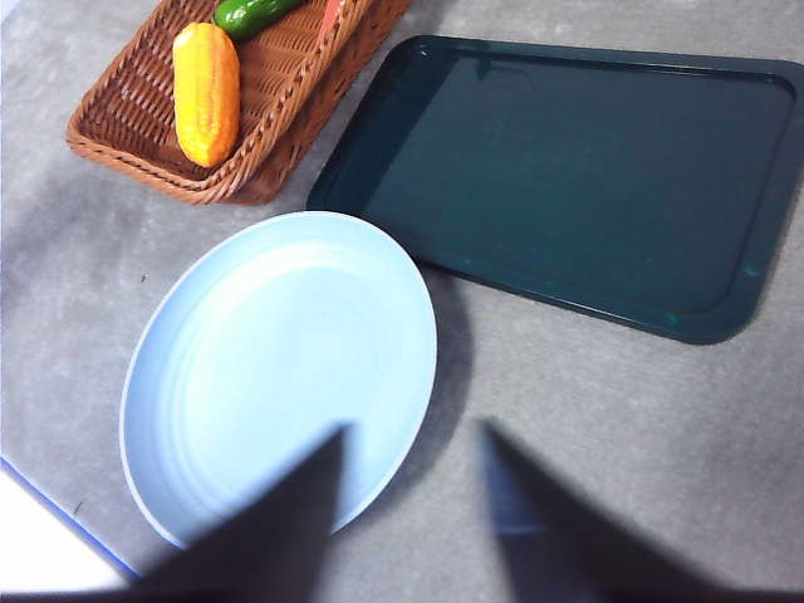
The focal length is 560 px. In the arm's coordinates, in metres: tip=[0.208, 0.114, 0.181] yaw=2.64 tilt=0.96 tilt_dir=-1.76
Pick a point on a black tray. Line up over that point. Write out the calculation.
Black tray: at (591, 175)
Spot straight below the gripper: (554, 534)
Error right in the image: about 0.044 m
Error up in the image: about 0.182 m
Image right, in the arm's axes = (cos(yaw), sin(yaw)) = (cos(2.64), sin(2.64)) = (-0.877, 0.481)
Image up, in the arm's axes = (-sin(yaw), cos(yaw)) = (-0.481, -0.877)
Move = error right * image right + error up * image up = 0.044 * (-0.877, 0.481) + 0.182 * (-0.481, -0.877) = (-0.126, -0.138) m
New position = tip + move = (0.208, 0.114) + (-0.126, -0.138) = (0.082, -0.024) m
Distance to move = sqrt((-0.126)^2 + (-0.138)^2) = 0.187 m
Lined up already (within 0.02 m)? 0.187 >= 0.02, so no
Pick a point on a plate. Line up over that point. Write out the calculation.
Plate: at (275, 364)
Spot straight below the gripper: (554, 534)
Error right in the image: about -0.156 m
Error up in the image: about 0.101 m
Image right, in the arm's axes = (cos(yaw), sin(yaw)) = (cos(2.64), sin(2.64)) = (-0.877, 0.481)
Image up, in the arm's axes = (-sin(yaw), cos(yaw)) = (-0.481, -0.877)
Move = error right * image right + error up * image up = -0.156 * (-0.877, 0.481) + 0.101 * (-0.481, -0.877) = (0.088, -0.164) m
New position = tip + move = (0.208, 0.114) + (0.088, -0.164) = (0.296, -0.050) m
Distance to move = sqrt(0.088^2 + (-0.164)^2) = 0.186 m
Lined up already (within 0.02 m)? 0.186 >= 0.02, so no
